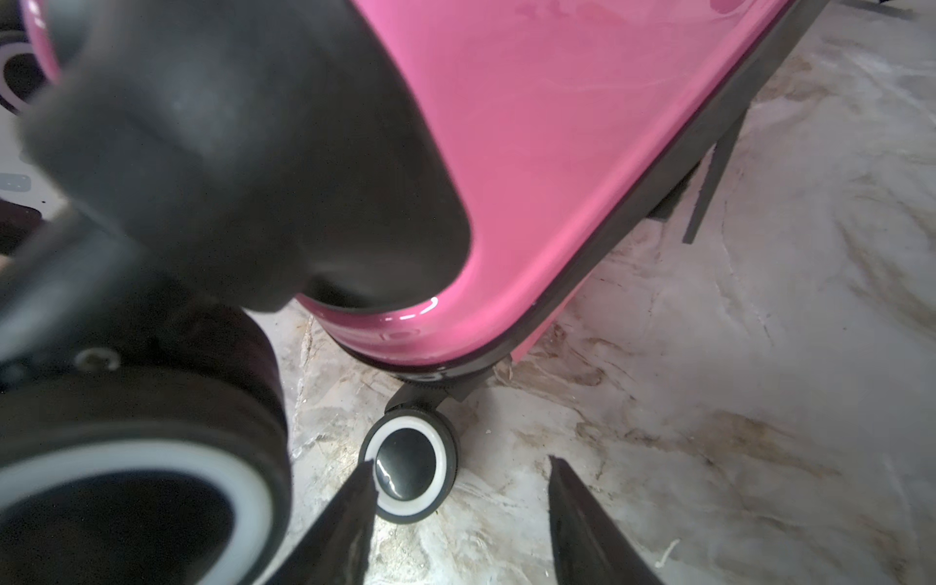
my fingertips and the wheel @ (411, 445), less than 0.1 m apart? yes
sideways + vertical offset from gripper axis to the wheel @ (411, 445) 0.027 m left, 0.057 m down
